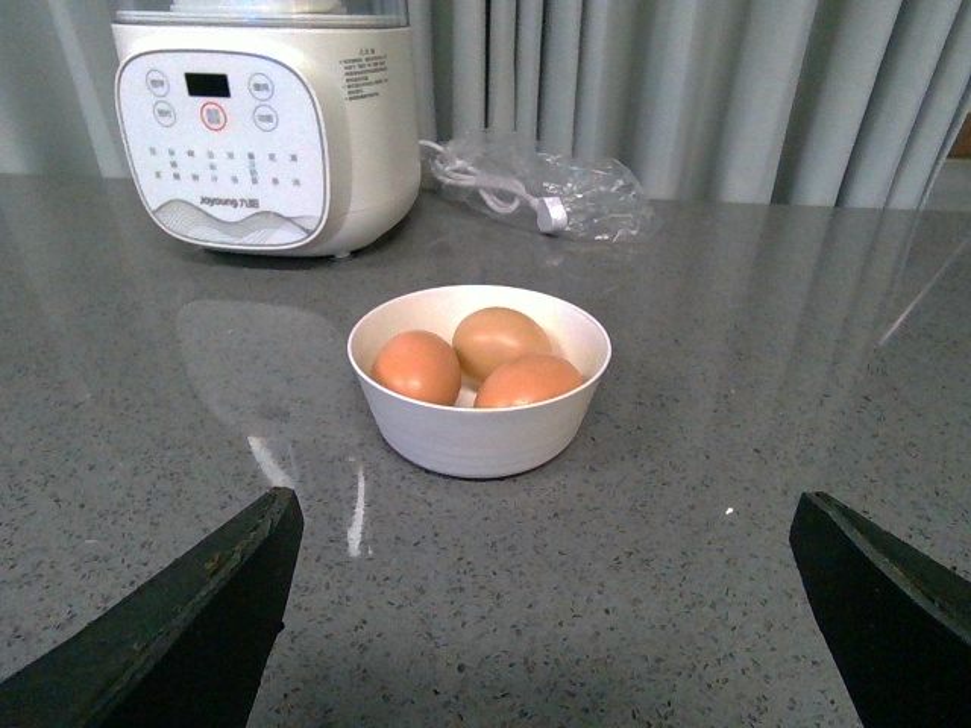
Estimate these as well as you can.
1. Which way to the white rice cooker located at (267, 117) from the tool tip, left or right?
left
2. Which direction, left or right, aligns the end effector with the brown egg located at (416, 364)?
left
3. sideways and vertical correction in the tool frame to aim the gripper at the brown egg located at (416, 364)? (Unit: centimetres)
4.0 left; 6.2 down
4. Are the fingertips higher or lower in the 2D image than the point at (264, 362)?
lower
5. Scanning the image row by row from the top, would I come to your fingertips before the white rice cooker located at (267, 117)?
no
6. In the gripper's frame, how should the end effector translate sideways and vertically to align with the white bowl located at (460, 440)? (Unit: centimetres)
1.9 left; 7.5 down
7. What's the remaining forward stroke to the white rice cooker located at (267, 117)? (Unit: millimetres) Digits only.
356
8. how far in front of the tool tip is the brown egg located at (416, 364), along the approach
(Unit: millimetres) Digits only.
158
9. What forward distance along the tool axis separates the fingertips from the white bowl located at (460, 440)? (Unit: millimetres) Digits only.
120
